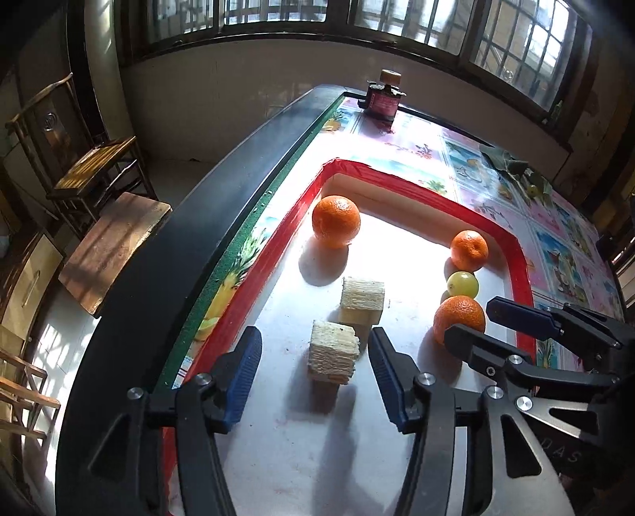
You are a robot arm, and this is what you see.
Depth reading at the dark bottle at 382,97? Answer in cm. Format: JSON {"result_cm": 31.9}
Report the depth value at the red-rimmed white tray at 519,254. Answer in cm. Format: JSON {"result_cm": 17.3}
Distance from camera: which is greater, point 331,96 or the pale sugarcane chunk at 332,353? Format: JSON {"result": "point 331,96"}
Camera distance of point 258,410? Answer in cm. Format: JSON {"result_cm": 11.7}
